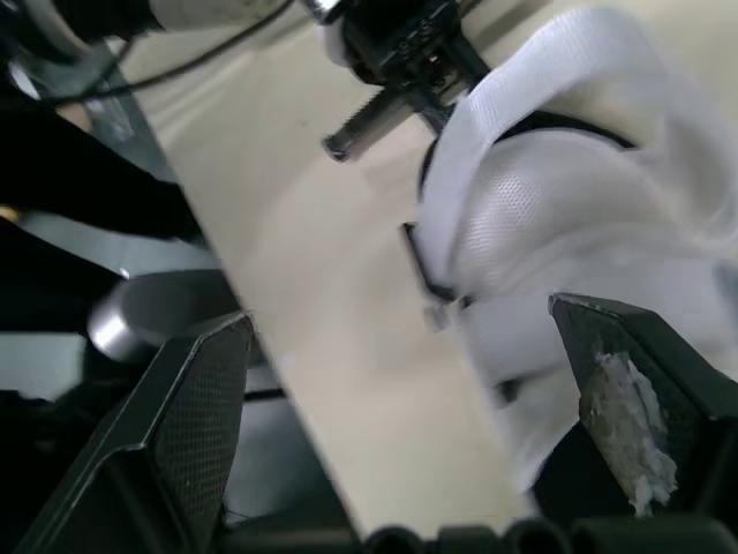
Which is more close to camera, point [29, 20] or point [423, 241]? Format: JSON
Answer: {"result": "point [423, 241]"}
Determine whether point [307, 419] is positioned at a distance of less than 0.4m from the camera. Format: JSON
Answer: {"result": true}
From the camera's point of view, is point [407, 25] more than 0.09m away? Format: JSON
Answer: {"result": true}
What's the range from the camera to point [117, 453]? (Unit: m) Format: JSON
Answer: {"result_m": 0.059}
